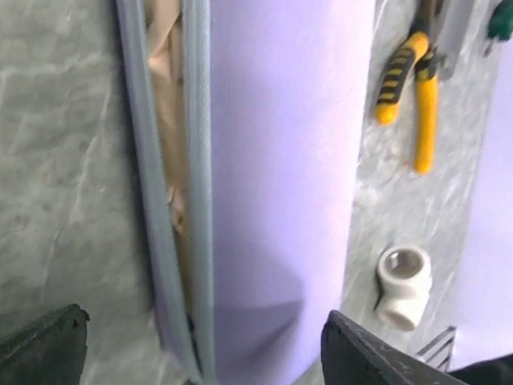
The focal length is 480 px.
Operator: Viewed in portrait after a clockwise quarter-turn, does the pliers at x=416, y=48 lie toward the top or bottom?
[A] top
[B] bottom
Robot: B
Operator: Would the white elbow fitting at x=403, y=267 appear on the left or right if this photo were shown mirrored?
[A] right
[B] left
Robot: B
